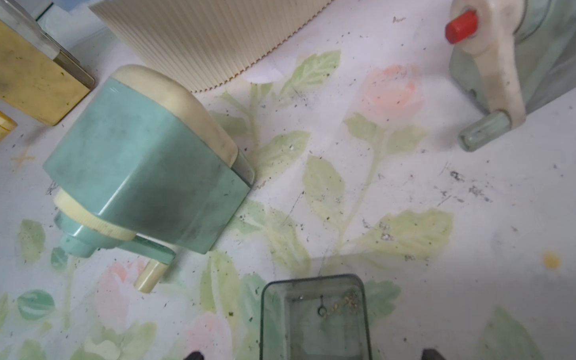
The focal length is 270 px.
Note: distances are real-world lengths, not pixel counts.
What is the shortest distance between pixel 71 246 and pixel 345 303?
132 millimetres

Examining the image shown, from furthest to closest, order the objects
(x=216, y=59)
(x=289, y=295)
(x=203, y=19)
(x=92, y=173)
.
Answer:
(x=216, y=59) > (x=203, y=19) > (x=289, y=295) > (x=92, y=173)

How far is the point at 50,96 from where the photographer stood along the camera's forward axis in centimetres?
26.7

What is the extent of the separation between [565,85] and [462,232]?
0.287 feet

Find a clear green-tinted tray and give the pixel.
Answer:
[315, 357]

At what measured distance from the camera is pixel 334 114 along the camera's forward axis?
18.8 cm

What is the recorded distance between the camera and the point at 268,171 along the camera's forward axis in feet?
0.611

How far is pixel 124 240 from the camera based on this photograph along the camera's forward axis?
135mm

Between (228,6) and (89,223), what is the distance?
0.482 feet

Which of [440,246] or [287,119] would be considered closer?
[440,246]

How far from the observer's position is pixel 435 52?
0.183 m

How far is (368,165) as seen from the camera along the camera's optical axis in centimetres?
16.5

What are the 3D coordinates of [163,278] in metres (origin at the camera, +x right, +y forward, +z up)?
(-0.081, 0.179, -0.061)

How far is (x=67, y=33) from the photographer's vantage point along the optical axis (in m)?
0.337

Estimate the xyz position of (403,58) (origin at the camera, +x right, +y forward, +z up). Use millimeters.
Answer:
(82, 189, 79)

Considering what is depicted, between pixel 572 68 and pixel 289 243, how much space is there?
16.1 centimetres

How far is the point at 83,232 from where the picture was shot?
12.2 cm

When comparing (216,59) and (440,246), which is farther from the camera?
(216,59)

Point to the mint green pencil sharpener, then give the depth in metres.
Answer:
(144, 167), 0.117 metres
